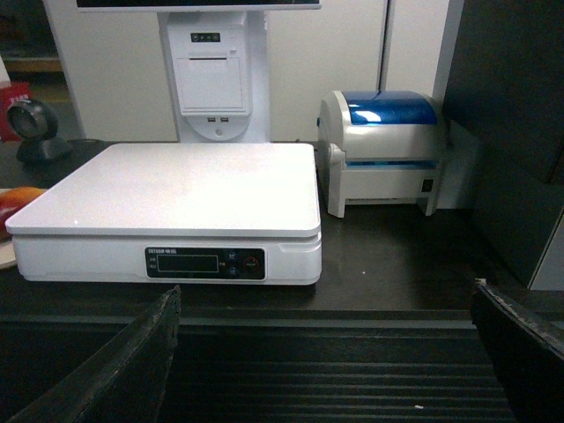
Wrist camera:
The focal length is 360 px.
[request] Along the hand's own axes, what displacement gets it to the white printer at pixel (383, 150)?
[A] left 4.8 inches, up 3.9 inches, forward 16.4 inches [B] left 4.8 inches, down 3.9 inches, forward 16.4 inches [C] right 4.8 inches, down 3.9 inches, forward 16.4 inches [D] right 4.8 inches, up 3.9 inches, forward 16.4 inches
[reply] C
